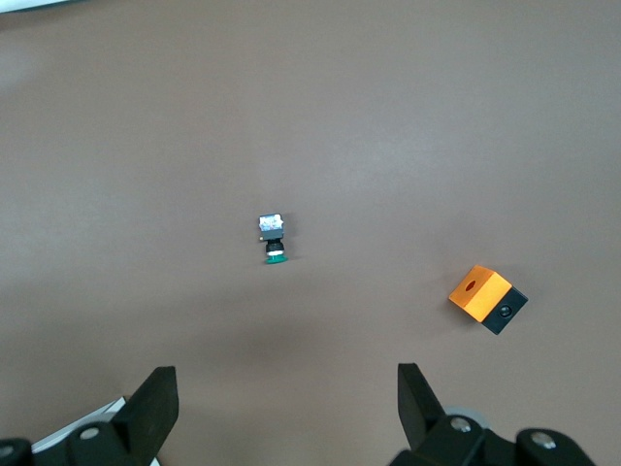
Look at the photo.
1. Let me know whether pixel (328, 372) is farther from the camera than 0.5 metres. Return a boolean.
True
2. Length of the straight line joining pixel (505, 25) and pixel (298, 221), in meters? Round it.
Estimated: 0.45 metres.
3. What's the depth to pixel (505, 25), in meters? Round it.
Around 0.59 metres.
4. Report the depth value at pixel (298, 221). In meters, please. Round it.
That's 0.63 metres.
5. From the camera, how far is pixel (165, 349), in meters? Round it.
Roughly 0.65 metres.
